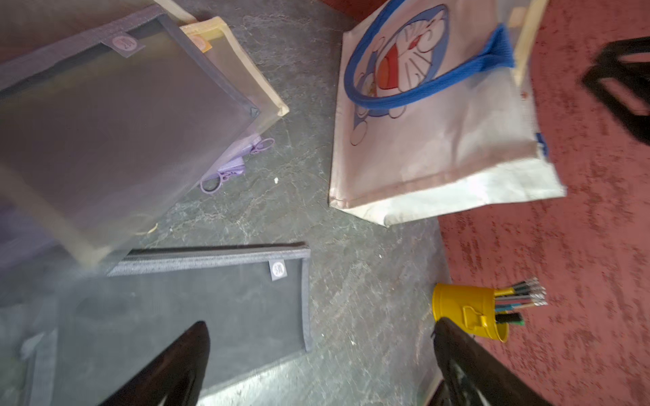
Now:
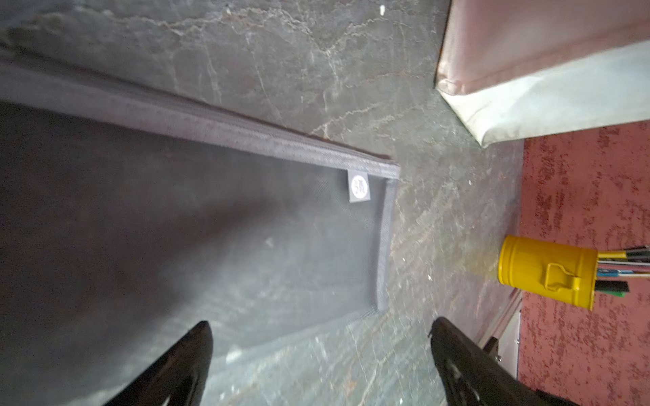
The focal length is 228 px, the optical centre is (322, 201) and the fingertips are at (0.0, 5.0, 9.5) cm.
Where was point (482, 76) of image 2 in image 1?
[358, 197]
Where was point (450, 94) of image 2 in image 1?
[340, 208]
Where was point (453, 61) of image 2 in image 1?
[340, 186]
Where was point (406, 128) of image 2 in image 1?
[308, 241]
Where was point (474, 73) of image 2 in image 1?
[351, 195]
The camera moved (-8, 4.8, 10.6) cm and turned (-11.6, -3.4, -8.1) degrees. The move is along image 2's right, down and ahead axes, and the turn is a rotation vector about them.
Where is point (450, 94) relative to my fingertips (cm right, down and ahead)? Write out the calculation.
Same point in image 1: (340, 208)
Lens distortion: small
With the camera's turn undone = (340, 208) rotated by (11.6, 3.4, 8.1) degrees = (356, 165)
Shift in x = 356 − 450 = -94 px
Pixels from centre = 356 − 322 = 34 px
Depth = (focal length × move right − pixels from centre × move ahead) ÷ shift = (228 × (-8) − 34 × 10.6) ÷ (-94) = (-1824 − 360.4) ÷ (-94) = -2184.4 ÷ (-94) = 23.2 cm
Right of the camera ≈ 13.0 cm
Down from the camera ≈ -10.2 cm
From the fingertips = (right, down, depth) − fingertips = (13.0, -10.2, 23.2) − (0.0, 5.0, 9.5) = (13.0, -15.2, 13.7) cm
Between the fingers? no
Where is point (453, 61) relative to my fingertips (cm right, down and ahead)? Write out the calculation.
Same point in image 1: (340, 186)
Lens distortion: small
With the camera's turn undone = (340, 186) rotated by (11.6, 3.4, 8.1) degrees = (360, 142)
Shift in x = 360 − 453 = -93 px
Pixels from centre = 360 − 322 = 38 px
Depth = (focal length × move right − pixels from centre × move ahead) ÷ shift = (228 × (-8) − 38 × 10.6) ÷ (-93) = (-1824 − 402.8) ÷ (-93) = -2226.8 ÷ (-93) = 23.9 cm
Right of the camera ≈ 13.8 cm
Down from the camera ≈ -13.8 cm
From the fingertips = (right, down, depth) − fingertips = (13.8, -13.8, 23.9) − (0.0, 5.0, 9.5) = (13.8, -18.8, 14.4) cm
Between the fingers? no
